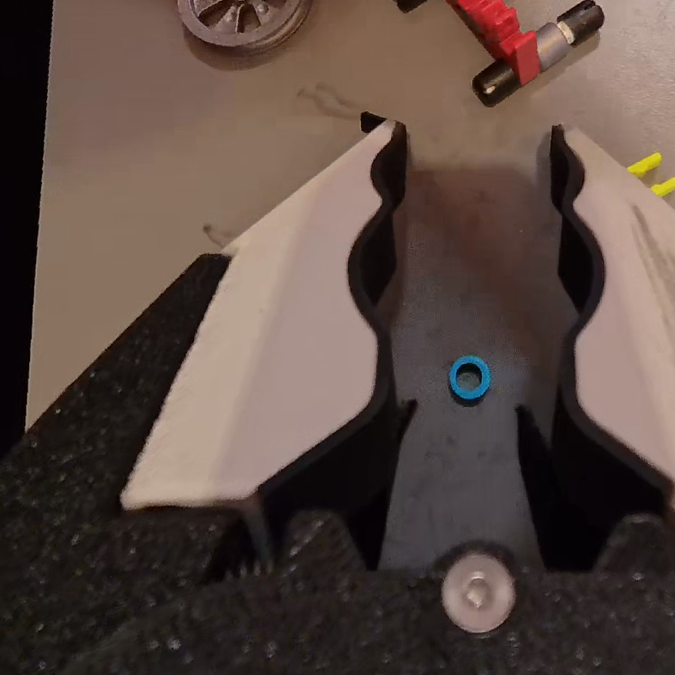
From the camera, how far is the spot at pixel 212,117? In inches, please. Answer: Depth: 7 in.
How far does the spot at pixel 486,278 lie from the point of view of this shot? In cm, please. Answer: Roughly 15 cm from the viewpoint.
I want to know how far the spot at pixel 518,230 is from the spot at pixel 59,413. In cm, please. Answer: It's about 10 cm.
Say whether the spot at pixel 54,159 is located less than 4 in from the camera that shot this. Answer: nope
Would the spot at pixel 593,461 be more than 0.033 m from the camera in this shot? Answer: yep
